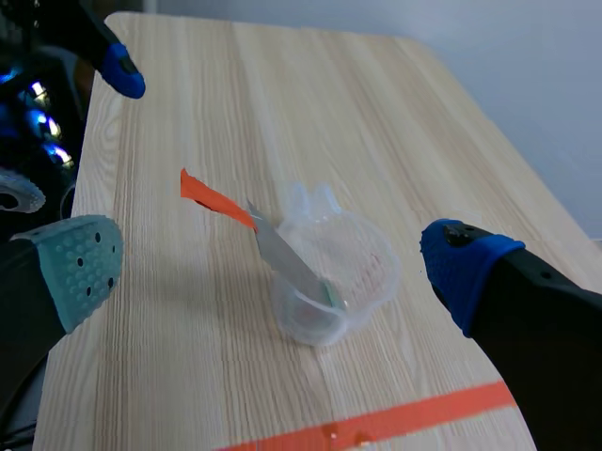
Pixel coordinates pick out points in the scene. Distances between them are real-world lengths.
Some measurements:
Q: Please compute the straight-line distance between the spot at pixel <519, 436> and the spot at pixel <225, 136>. Roughly is fine. Don't use digits.
A: forty-three centimetres
Q: What's the z-distance of the spot at pixel <482, 142> from the camera? Roughly is fine. Don't use digits.
A: fifty-six centimetres
Q: How far away from the viewer does the spot at pixel <225, 136> sit? Roughly is fine. Don't use digits.
A: forty-six centimetres
Q: What depth does the camera see the spot at pixel <510, 256> at? Roughly is fine. Don't use digits.
A: eight centimetres
Q: How far is the spot at pixel <218, 83> from where the picture was taken? Roughly is fine. Don't use digits.
A: fifty-two centimetres
